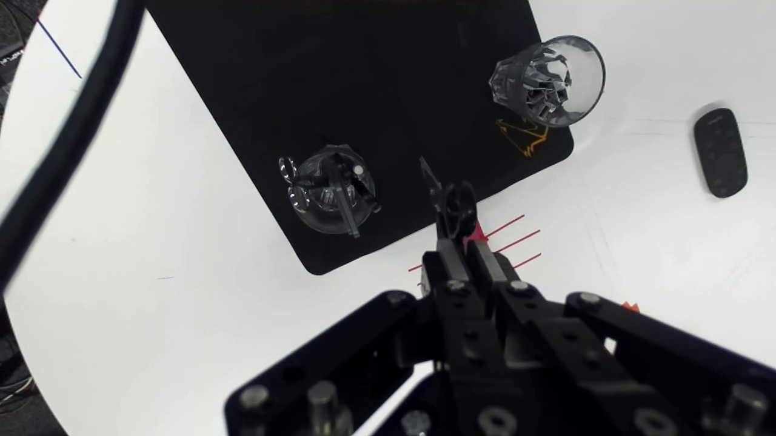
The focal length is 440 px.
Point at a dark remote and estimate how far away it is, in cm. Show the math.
Pixel: (719, 153)
Opposite edges: (698, 158), (743, 148)
Apparent size = √((743 − 698)² + (158 − 148)²) = 46 px
Physical size ≈ 5.5 cm
Distance = focal length × physical size / apparent size = 440 × 5.5 / 46 = 52.6 cm
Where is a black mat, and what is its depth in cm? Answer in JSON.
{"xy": [388, 73], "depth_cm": 49.5}
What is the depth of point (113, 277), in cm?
55.2
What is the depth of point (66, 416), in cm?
61.0
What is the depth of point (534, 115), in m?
0.41
